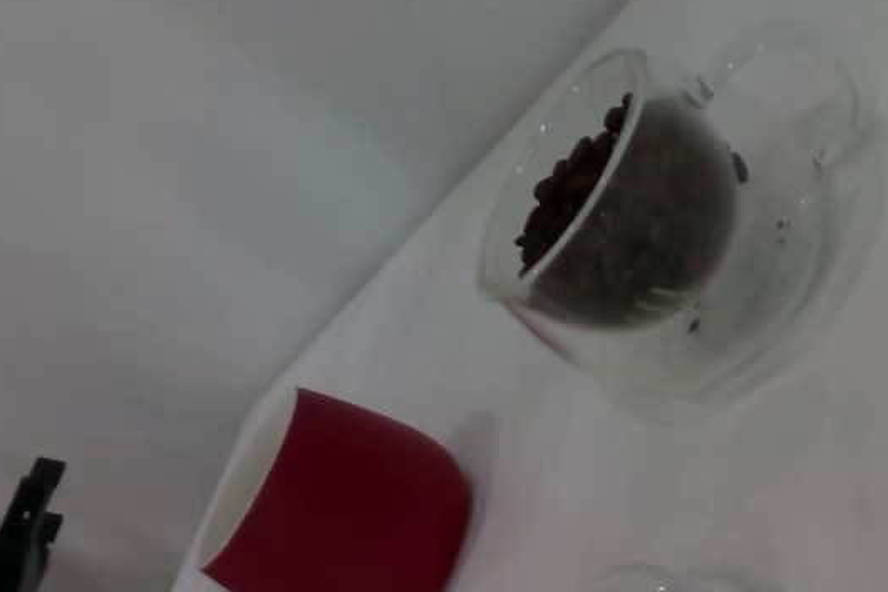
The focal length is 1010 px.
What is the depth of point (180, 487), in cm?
111.3
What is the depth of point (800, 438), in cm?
26.9
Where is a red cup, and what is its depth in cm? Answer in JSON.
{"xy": [342, 500], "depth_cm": 39.4}
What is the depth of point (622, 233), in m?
0.283
